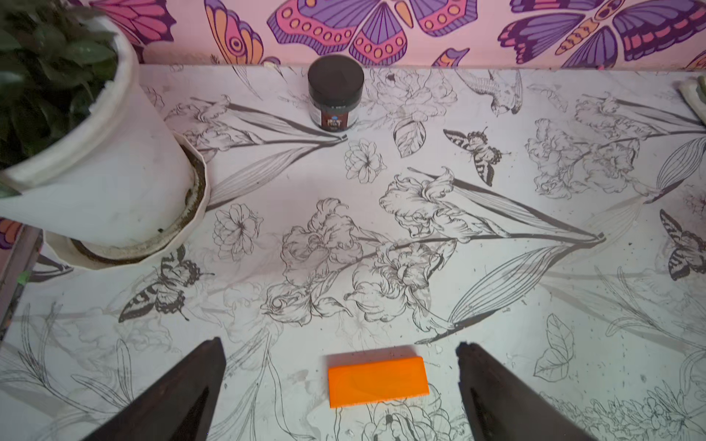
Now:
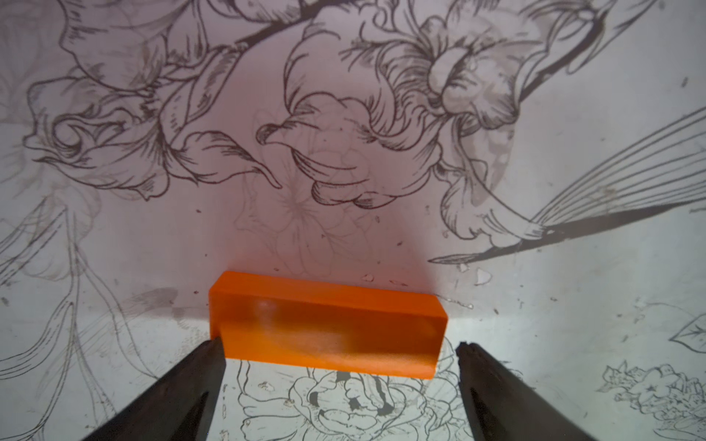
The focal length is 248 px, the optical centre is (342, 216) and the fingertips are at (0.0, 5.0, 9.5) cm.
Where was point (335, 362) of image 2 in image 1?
[385, 394]
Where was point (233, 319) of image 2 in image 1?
[336, 379]
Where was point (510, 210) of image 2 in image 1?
[438, 317]
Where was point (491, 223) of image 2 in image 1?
[433, 324]
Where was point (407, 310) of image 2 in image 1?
[410, 363]
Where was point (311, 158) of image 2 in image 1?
[363, 304]
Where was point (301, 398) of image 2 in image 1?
[368, 440]
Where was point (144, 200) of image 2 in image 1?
[300, 326]
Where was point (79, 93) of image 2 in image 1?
[285, 288]
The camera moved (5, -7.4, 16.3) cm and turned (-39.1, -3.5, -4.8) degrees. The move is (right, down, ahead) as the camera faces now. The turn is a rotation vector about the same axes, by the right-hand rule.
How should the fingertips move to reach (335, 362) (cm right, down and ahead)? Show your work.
In image 1: (385, 394)
Lens distortion: small
With the camera's turn undone = (385, 394) rotated by (39.1, 3.5, 4.8) degrees = (386, 205)
Shift in y = 205 - 362 = -157 px
Pixels from centre = 205 - 216 = -11 px
Depth = (focal length * move down - pixels from centre * move ahead) / shift = (248 * (-7.4) - (-11) * 16.3) / (-157) = (-1835.2 - (-179.3)) / (-157) = -1655.9 / (-157) = 10.5 cm
Right of the camera: about -0.3 cm
Down from the camera: about 5.8 cm
Offset = (right, down, depth) - fingertips = (-0.3, 5.8, 10.5) - (0.0, 5.0, 9.5) = (-0.3, 0.8, 1.0) cm
Between the fingers? maybe
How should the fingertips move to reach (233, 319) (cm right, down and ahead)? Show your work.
In image 1: (336, 379)
Lens distortion: small, but non-square pixels can throw off triangulation
Estimated depth: about 9.4 cm
Right of the camera: about -4.2 cm
Down from the camera: about 3.7 cm
Offset = (right, down, depth) - fingertips = (-4.2, 3.7, 9.4) - (0.0, 5.0, 9.5) = (-4.2, -1.3, -0.1) cm
Between the fingers? maybe
